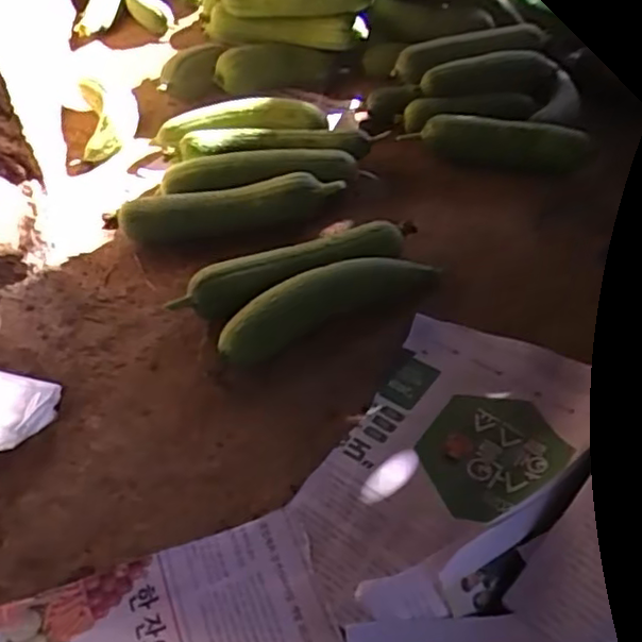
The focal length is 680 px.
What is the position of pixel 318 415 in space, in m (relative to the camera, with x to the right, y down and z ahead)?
(-0.002, 0.079, 0.568)

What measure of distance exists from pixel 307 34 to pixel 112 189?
352mm

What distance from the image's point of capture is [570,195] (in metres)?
0.81

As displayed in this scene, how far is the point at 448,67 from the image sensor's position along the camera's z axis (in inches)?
33.37

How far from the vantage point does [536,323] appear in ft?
2.10

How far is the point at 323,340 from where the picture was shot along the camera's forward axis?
24.10 inches

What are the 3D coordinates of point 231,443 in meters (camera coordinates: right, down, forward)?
(-0.073, 0.100, 0.553)

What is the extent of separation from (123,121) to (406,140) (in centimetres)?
37.5

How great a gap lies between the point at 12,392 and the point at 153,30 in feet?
2.22

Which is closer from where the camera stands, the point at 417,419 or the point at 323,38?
the point at 417,419

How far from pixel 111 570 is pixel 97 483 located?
0.07m

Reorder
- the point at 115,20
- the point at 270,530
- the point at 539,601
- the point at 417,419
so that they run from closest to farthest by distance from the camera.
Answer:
the point at 539,601
the point at 270,530
the point at 417,419
the point at 115,20

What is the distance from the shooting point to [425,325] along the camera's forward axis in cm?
63.1

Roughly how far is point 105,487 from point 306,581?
17.6 cm

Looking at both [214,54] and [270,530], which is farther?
[214,54]

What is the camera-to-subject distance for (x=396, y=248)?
2.212 ft

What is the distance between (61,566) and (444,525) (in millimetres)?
281

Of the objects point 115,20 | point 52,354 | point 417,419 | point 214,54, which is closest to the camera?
point 417,419

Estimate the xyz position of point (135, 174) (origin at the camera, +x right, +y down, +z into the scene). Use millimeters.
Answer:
(-224, -176, 816)

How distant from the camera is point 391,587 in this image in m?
0.44

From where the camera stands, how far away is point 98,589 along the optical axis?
478 mm

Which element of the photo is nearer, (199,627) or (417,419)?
(199,627)

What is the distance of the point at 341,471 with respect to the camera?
53.1cm
